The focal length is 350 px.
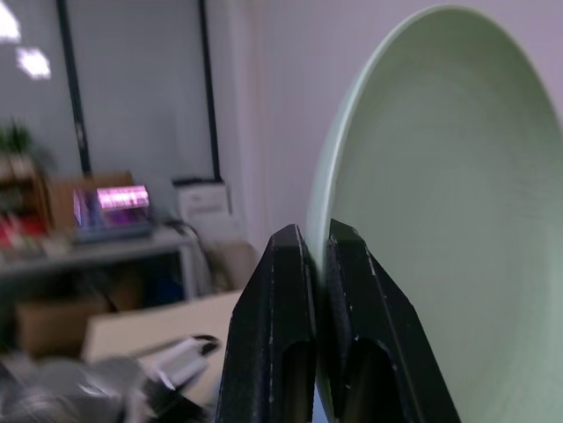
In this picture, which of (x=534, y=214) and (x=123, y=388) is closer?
(x=534, y=214)

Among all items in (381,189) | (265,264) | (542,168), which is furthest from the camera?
(542,168)

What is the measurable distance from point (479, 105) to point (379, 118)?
0.209ft

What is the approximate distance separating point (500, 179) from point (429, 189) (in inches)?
2.27

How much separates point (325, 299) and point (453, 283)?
9.1 cm

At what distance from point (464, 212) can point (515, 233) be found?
0.044 m

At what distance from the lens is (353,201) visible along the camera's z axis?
11.2cm

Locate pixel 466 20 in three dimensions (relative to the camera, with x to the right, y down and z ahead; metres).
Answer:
(0.063, -0.064, 0.115)

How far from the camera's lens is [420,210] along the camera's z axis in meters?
0.127

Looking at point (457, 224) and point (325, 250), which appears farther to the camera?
point (457, 224)

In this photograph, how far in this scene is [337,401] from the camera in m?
0.068

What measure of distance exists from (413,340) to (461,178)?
106 mm

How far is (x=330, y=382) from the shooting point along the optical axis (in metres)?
0.069

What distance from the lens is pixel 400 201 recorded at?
0.122 metres

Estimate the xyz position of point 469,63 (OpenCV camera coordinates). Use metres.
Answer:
(0.076, -0.059, 0.136)

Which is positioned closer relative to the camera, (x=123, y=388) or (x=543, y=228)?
(x=543, y=228)

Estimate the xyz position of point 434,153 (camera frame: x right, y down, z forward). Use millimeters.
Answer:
(61, -23, 135)

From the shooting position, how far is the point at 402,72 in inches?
4.62

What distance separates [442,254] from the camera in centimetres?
13.5

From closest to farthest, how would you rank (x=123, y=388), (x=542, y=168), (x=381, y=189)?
(x=381, y=189), (x=542, y=168), (x=123, y=388)

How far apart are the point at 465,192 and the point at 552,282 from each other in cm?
6.8

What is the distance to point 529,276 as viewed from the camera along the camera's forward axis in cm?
16.7

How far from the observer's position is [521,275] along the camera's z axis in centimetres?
16.6
